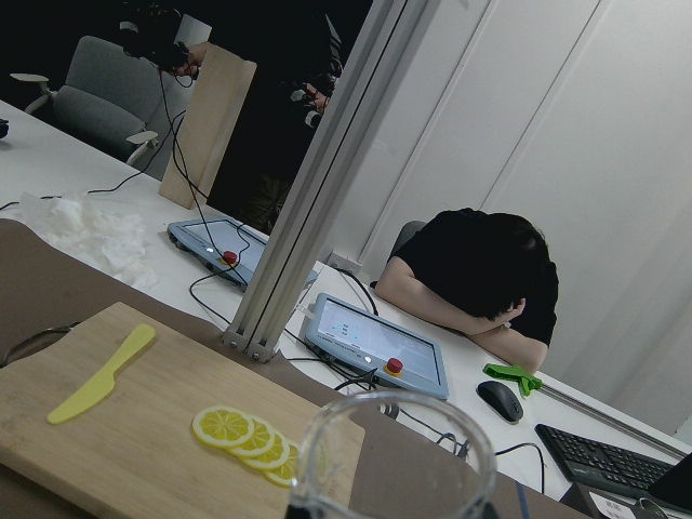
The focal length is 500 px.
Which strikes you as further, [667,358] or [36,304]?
[667,358]

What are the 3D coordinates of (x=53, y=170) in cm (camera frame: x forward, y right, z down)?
(112.8, -66.4, -19.8)

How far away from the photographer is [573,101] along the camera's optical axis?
7.376 ft

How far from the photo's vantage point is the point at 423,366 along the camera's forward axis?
1008 mm

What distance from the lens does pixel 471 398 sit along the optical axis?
40.78 inches

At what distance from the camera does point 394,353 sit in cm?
100.5

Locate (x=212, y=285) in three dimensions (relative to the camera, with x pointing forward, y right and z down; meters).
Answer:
(0.980, -0.264, 0.055)

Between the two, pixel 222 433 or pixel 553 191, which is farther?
pixel 553 191

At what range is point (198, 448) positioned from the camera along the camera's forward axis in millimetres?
460

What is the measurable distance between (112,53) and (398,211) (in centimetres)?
149.7

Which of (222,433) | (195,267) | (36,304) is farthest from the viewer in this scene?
(195,267)

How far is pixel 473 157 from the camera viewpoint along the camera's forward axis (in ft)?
7.800

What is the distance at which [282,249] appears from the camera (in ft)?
1.939

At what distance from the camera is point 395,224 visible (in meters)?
2.518

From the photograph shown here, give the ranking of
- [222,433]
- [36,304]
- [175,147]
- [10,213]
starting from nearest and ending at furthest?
1. [222,433]
2. [36,304]
3. [10,213]
4. [175,147]

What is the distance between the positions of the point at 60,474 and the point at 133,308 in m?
0.274

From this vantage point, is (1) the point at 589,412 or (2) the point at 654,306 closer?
(1) the point at 589,412

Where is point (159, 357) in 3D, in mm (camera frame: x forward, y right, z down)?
(544, -204, 108)

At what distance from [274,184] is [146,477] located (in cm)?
124.0

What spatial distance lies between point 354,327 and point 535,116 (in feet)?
5.589

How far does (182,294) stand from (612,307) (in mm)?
2259

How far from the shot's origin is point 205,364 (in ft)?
1.863

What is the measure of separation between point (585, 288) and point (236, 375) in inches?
90.66
